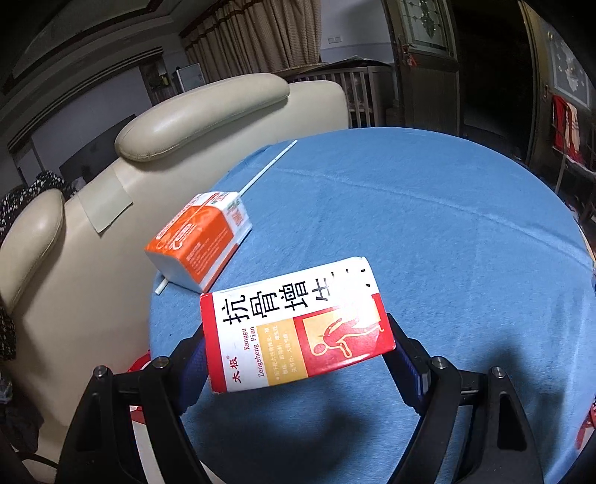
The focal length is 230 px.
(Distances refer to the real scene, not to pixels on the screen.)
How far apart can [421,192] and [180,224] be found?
36.7 centimetres

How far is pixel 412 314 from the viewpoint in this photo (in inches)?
7.73

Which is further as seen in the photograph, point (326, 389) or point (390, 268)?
point (390, 268)

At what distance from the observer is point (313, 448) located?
13.1cm

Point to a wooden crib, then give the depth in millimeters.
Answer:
(361,93), 1591 millimeters

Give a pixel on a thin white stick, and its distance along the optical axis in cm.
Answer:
(266, 168), 51.1 cm

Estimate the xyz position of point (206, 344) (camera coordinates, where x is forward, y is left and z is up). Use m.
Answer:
(0.087, 0.039, -0.038)

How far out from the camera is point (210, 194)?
0.307 m

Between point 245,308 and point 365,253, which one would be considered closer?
point 245,308

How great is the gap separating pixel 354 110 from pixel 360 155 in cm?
176.3

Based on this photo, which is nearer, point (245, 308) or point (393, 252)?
point (245, 308)

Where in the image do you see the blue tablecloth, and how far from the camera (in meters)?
(428, 231), 0.266 meters

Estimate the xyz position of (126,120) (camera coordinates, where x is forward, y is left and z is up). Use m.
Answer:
(2.558, 2.925, 2.309)

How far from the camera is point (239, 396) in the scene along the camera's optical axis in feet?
0.571

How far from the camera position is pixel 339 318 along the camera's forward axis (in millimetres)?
93

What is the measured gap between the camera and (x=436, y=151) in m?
0.439

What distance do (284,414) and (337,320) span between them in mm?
126

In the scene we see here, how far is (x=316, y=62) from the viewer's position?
2.071 meters

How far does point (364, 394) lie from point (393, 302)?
0.095 meters

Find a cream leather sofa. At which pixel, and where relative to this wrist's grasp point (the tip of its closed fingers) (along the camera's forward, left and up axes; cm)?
[112,186], offset (23.0, 40.3, 18.6)

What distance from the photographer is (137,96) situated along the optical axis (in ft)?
8.375
